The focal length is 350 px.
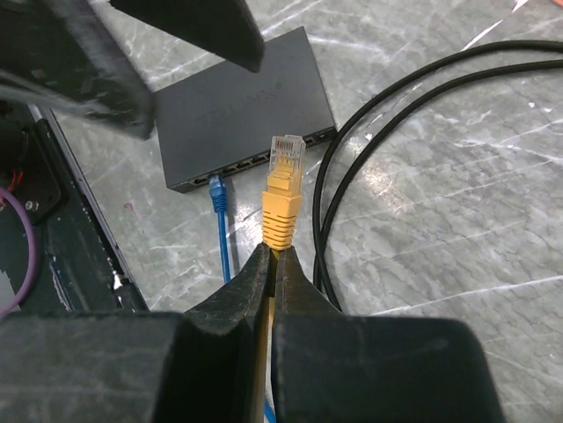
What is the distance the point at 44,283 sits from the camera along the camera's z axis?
1.186 feet

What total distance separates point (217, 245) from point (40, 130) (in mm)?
272

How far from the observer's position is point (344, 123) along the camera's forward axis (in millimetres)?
299

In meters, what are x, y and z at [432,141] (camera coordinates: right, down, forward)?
(0.115, -0.054, 0.275)

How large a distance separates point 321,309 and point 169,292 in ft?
0.897

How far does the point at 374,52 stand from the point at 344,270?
0.190 metres

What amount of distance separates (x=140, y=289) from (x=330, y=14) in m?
0.315

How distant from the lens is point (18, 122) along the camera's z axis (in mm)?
404

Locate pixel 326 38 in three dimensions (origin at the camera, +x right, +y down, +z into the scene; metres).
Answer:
(0.036, -0.158, 0.317)

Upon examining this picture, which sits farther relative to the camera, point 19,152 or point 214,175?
point 19,152

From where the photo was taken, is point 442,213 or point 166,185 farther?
point 166,185

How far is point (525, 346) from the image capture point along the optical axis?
233 millimetres

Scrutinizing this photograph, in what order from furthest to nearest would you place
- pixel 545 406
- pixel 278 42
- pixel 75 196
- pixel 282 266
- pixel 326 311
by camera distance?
pixel 75 196
pixel 278 42
pixel 545 406
pixel 282 266
pixel 326 311

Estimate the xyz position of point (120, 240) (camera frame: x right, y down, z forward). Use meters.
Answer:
(-0.168, 0.030, 0.347)

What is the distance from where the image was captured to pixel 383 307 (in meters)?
0.264

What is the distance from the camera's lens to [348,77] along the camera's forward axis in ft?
0.999

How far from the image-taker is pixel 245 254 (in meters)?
0.305

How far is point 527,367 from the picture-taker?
23.1 centimetres

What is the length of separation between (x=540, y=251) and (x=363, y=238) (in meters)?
0.123

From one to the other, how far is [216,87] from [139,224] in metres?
0.153

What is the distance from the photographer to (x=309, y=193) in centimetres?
29.7

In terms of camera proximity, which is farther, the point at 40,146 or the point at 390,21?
the point at 40,146

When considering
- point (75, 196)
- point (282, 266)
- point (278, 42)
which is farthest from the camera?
point (75, 196)
